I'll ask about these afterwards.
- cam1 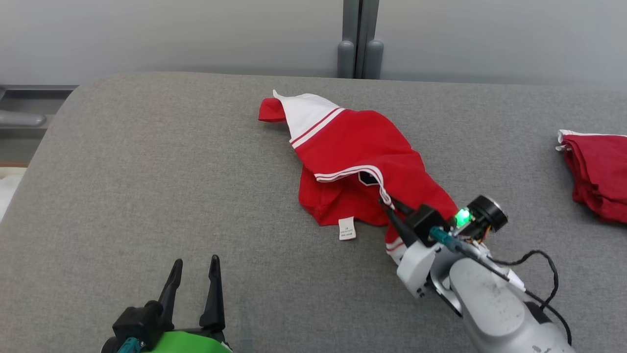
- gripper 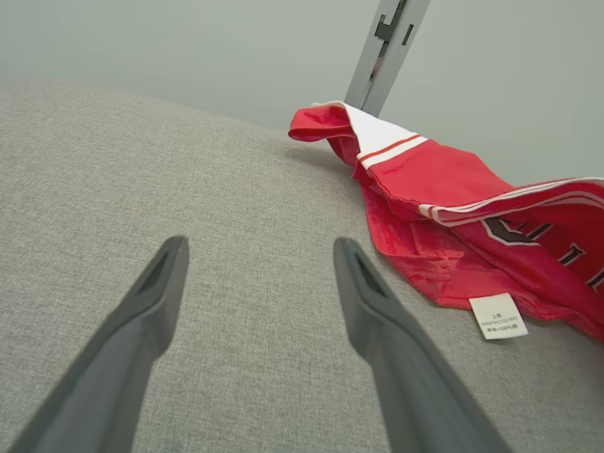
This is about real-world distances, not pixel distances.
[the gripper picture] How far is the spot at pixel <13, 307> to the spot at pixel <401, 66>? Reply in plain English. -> The straight-line distance between the spot at pixel <13, 307> and the spot at pixel <401, 66> is 71.2cm.
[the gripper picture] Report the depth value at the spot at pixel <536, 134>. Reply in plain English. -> The spot at pixel <536, 134> lies at roughly 78.9cm from the camera.
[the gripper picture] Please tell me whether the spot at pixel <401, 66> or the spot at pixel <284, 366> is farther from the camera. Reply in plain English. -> Comparing the spot at pixel <401, 66> with the spot at pixel <284, 366>, the object at greater depth is the spot at pixel <401, 66>.
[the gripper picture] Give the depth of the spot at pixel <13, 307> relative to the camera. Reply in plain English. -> The camera depth at the spot at pixel <13, 307> is 16.2cm.
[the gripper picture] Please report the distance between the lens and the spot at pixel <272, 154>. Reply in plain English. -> The camera depth at the spot at pixel <272, 154> is 37.0cm.
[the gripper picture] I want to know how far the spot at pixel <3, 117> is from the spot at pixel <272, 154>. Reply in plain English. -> From the spot at pixel <3, 117> to the spot at pixel <272, 154> it is 25.6cm.
